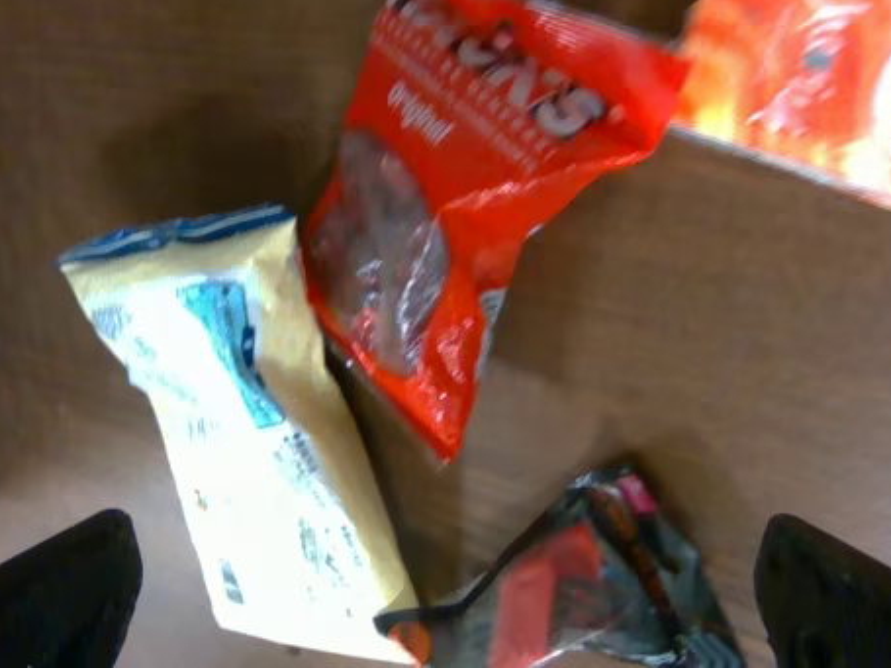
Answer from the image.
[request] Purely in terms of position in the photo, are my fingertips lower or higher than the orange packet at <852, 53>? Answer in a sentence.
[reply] The fingertips are lower in the photo.
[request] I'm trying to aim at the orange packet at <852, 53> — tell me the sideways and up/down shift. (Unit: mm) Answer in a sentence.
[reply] Translate 102 millimetres right and 65 millimetres up.
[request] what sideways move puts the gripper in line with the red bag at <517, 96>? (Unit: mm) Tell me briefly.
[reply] Maybe 21 millimetres right.
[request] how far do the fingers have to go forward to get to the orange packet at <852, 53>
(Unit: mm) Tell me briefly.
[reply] Estimated 101 millimetres.
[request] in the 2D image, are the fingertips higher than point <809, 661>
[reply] Yes.
